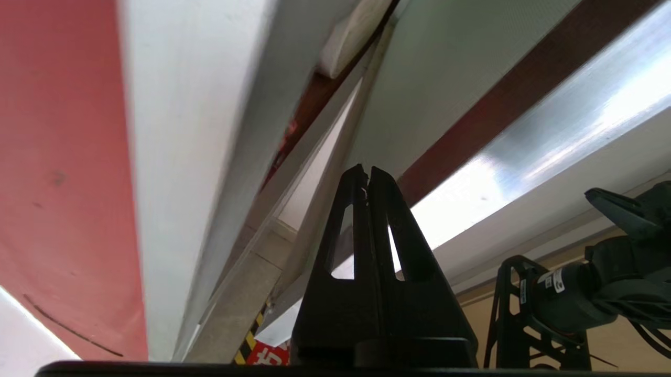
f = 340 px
Q: Estimate the true distance between point (542, 200) and point (472, 279). (in cm) Reply in plain English.
A: Point (472, 279) lies at a distance from point (542, 200) of about 34.9 cm.
Q: closer one? point (471, 269) / point (542, 200)
Reply in plain English.
A: Point (471, 269) and point (542, 200) differ in depth, and the closer of them is point (542, 200).
Q: From the camera, how far is point (472, 279) (cm)? Reply in plain English.
A: In camera coordinates, point (472, 279) has a depth of 109.3 cm.
Q: Would you say point (503, 240) is behind point (570, 321), depth-wise, from the camera's view? (Y/N)
A: Y
